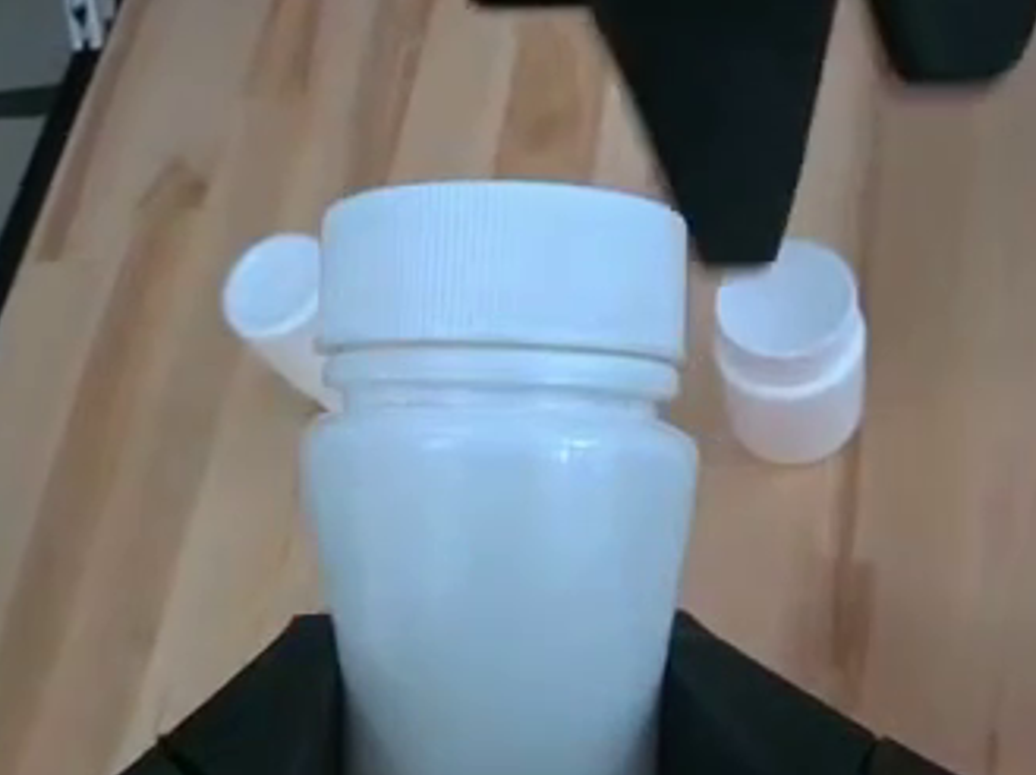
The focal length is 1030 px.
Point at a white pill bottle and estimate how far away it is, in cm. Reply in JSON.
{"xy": [495, 628], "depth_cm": 8.5}
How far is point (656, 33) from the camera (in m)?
0.150
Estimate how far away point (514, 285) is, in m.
0.082
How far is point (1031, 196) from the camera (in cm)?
32.5
